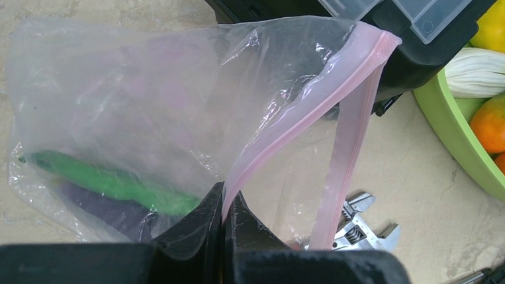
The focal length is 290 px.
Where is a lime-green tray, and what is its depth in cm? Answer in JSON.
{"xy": [447, 110], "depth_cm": 29.6}
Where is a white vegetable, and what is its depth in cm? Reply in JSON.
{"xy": [482, 70], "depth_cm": 33.4}
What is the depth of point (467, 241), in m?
0.378
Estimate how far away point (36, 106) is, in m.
0.331
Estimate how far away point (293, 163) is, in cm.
36.4
